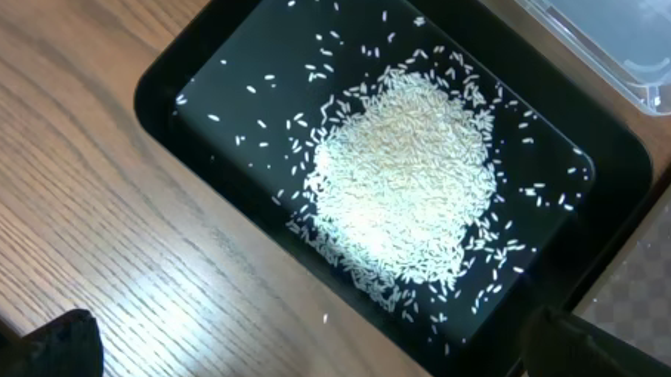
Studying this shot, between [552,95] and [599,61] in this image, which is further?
[599,61]

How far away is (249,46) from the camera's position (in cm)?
30.9

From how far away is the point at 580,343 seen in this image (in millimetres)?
81

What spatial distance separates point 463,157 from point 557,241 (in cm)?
8.2

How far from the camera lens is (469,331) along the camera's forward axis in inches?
12.55

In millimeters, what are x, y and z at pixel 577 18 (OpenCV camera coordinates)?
(160, -113, 321)

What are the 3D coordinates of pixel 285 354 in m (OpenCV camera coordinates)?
(-0.032, 0.105, 0.309)

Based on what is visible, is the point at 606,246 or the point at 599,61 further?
the point at 599,61

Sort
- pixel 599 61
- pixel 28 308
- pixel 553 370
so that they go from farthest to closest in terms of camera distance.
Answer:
pixel 599 61, pixel 28 308, pixel 553 370

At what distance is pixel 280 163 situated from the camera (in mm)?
309

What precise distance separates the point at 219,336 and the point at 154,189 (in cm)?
10.2

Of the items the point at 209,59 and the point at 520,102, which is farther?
the point at 520,102

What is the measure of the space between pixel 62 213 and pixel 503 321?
289mm

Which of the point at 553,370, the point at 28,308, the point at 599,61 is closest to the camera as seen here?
the point at 553,370

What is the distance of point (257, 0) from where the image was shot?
0.306m

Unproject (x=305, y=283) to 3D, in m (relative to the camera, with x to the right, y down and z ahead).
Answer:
(-0.020, 0.060, 0.311)

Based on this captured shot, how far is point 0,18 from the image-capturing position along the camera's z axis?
11.61 inches

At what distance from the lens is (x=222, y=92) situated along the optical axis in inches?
12.05

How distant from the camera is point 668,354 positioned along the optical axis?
331 millimetres

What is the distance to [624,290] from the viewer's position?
32.9cm

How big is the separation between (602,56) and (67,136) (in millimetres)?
361

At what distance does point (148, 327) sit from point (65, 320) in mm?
238

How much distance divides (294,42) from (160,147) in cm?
11.1
